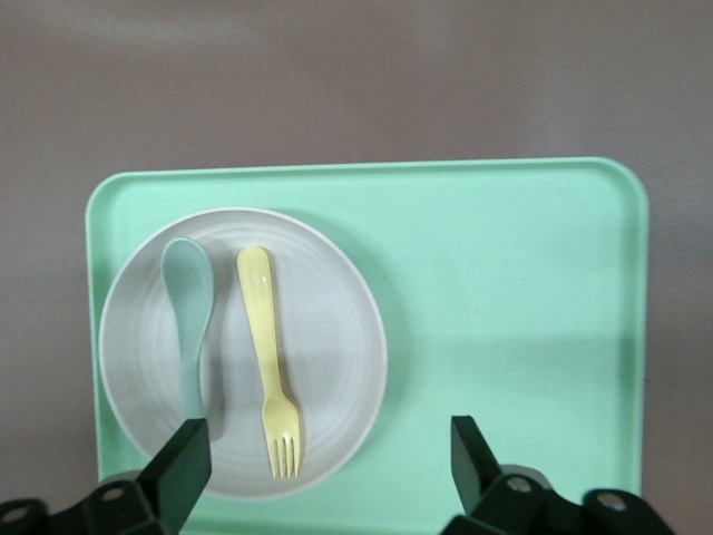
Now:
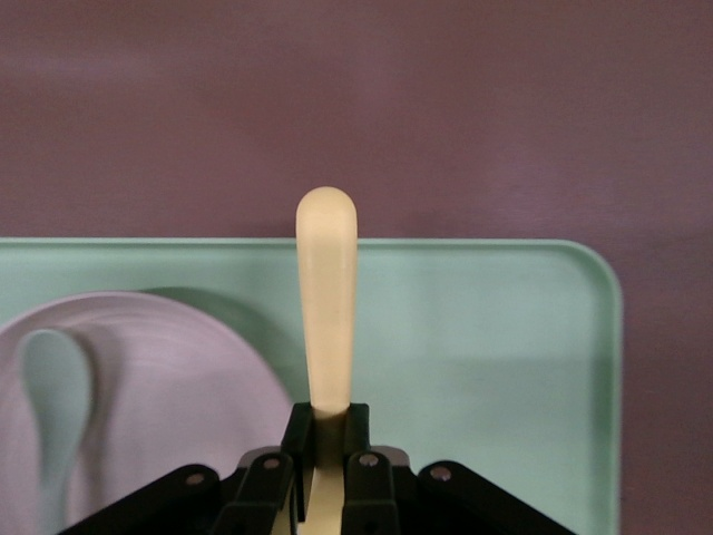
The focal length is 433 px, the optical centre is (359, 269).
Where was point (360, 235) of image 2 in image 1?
[424, 159]
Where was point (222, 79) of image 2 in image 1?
[307, 36]
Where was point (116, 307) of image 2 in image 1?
[231, 220]
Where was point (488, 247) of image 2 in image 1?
[531, 167]
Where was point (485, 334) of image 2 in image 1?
[528, 240]
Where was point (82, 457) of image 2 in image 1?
[207, 341]
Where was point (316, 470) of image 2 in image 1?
moved
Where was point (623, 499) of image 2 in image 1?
[647, 378]
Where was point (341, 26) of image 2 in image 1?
out of view
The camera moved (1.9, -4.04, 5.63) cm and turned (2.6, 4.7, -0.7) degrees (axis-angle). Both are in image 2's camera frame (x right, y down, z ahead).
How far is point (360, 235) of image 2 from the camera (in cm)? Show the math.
Same point in image 1: (424, 159)
Lens distortion: small
With the camera's turn undone = (424, 159) rotated by (-2.6, -4.7, 0.7) degrees = (389, 181)
Disparity in y = 181 - 235 = -54 px
Pixels from centre = 181 - 269 = -88 px
Depth = (focal length * move down - pixels from centre * move ahead) / disparity = (433 * (-4.04) - (-88) * 5.63) / (-54) = (-1749.32 - (-495.44)) / (-54) = -1253.88 / (-54) = 23.2 cm
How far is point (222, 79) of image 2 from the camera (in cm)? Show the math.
Same point in image 1: (307, 36)
Lens distortion: small
With the camera's turn undone = (307, 36) rotated by (-2.6, -4.7, 0.7) degrees = (275, 57)
Disparity in x = 275 - 222 = 53 px
Pixels from centre = 275 - 359 = -84 px
Depth = (focal length * move right - pixels from centre * move ahead) / disparity = (433 * 1.9 - (-84) * 5.63) / 53 = (822.7 - (-472.92)) / 53 = 1295.62 / 53 = 24.4 cm
